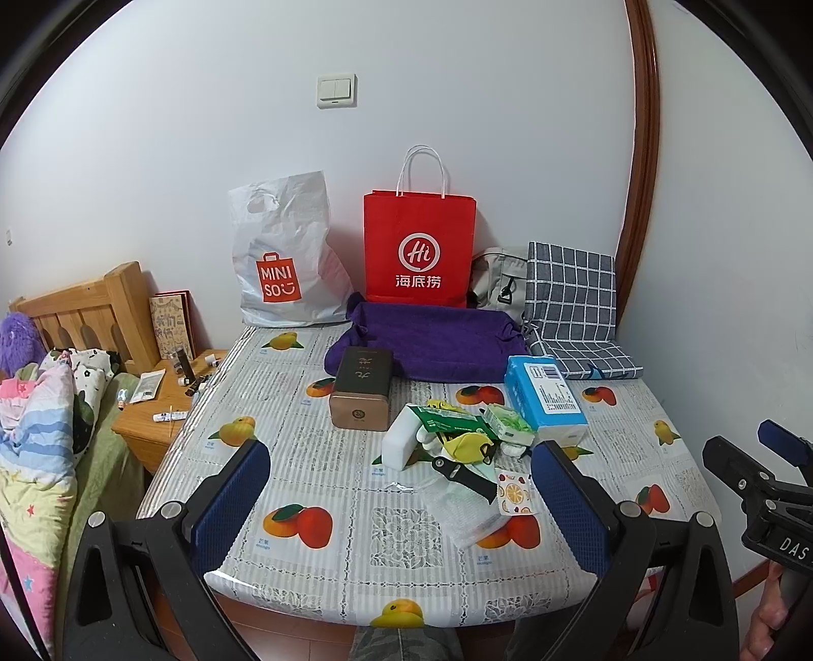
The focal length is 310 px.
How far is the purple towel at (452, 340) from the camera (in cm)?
59.6
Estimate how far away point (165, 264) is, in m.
0.71
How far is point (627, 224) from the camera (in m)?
0.66
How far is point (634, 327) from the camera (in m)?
0.72
